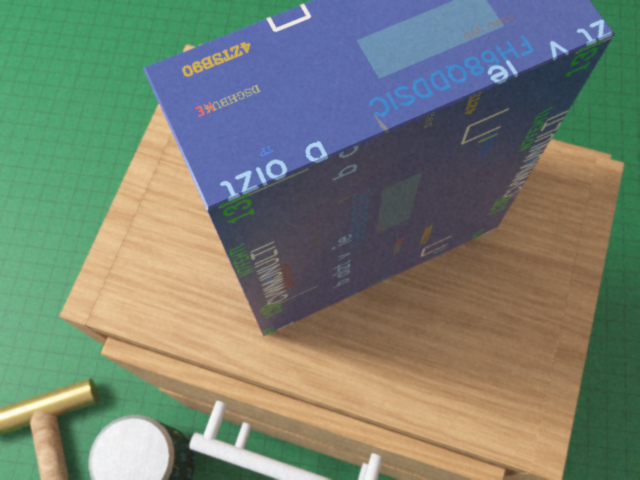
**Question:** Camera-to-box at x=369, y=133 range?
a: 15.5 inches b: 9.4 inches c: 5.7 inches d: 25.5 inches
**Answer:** b

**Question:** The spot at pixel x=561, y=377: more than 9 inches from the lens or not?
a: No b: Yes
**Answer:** b

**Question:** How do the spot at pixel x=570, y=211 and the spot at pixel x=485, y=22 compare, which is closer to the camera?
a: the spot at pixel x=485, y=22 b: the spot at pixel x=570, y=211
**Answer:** a

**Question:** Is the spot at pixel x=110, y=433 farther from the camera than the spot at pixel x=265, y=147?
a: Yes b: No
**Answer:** a

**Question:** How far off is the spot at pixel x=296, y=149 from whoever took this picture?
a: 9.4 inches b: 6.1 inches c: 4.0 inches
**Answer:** a

